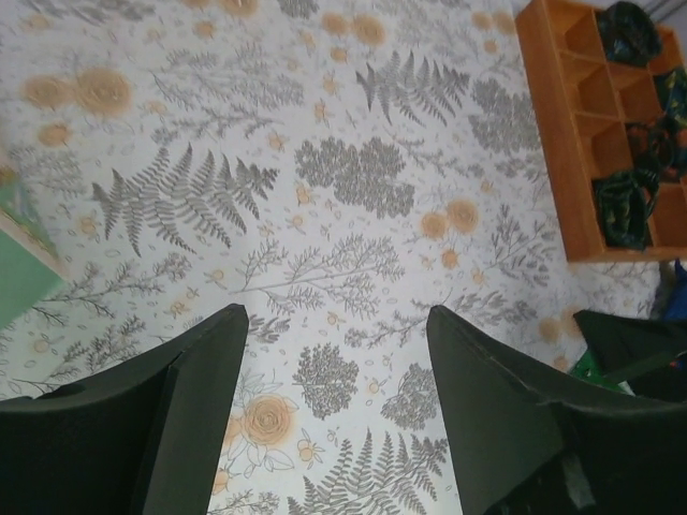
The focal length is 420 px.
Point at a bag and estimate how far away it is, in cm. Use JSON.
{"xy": [626, 209], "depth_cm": 45.3}
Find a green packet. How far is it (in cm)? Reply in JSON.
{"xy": [32, 270], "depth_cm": 26.7}
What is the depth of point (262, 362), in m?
0.350
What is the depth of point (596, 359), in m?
0.341
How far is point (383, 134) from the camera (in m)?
0.448
